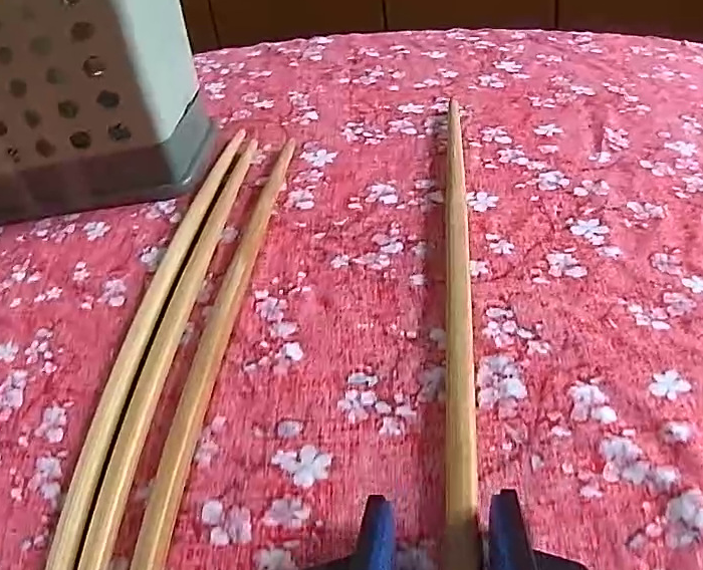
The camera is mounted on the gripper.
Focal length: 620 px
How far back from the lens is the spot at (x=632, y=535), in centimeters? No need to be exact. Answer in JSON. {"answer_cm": 12}
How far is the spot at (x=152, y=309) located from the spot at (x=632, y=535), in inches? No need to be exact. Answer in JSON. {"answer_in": 6}
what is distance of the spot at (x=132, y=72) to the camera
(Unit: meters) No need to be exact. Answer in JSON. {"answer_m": 0.20}
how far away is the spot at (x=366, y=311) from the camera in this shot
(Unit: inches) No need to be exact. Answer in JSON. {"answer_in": 7}
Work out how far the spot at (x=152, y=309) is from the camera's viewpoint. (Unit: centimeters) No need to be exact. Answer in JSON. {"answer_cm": 18}
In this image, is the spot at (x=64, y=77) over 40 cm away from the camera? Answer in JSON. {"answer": false}
